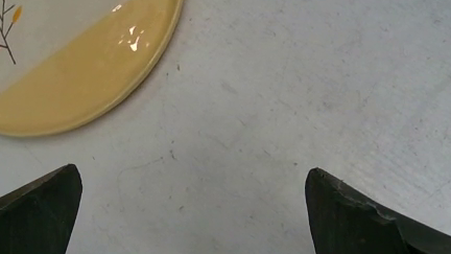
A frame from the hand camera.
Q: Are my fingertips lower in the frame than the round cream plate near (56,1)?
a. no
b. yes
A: b
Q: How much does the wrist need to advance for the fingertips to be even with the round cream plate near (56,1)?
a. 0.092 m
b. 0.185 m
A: b
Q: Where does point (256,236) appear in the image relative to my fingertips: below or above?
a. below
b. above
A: a
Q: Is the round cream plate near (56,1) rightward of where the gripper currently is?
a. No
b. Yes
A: a
